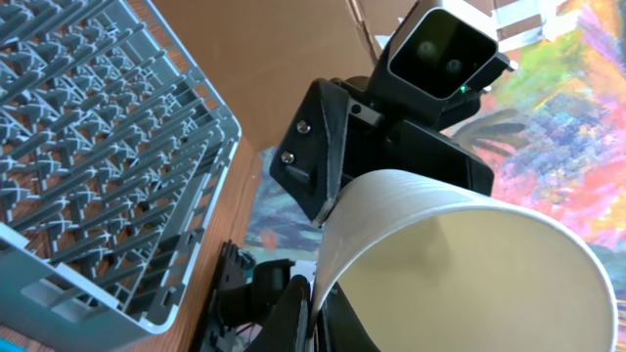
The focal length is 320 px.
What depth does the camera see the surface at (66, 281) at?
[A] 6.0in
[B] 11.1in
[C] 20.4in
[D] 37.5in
B

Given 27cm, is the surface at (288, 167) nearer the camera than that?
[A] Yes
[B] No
A

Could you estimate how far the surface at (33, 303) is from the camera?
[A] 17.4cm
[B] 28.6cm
B

